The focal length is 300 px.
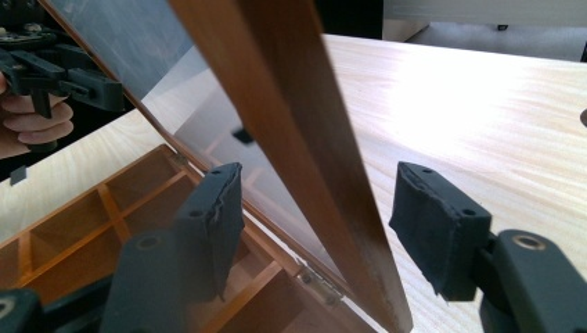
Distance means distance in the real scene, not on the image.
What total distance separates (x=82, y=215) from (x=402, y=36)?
1806mm

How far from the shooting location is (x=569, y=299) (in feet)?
0.163

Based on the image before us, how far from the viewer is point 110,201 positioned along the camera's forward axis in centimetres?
25.6

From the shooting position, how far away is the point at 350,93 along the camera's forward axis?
1.219 feet

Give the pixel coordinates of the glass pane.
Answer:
[159, 77]

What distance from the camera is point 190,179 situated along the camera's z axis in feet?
0.887

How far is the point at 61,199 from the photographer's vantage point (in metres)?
0.363

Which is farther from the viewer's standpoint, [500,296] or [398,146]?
[398,146]

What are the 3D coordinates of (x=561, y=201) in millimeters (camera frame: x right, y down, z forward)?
(178, 24, 199)

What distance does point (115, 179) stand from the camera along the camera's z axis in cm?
27.1

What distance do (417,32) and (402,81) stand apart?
5.589 feet

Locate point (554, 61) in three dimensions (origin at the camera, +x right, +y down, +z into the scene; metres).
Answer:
(0.273, -0.109, 0.312)

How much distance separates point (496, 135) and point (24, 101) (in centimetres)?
41.2

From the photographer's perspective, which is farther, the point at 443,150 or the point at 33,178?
the point at 33,178

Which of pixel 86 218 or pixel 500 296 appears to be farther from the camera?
pixel 86 218

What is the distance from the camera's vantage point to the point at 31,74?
0.714 ft

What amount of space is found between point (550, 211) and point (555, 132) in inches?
3.43

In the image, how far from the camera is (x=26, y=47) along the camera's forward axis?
24.4 cm
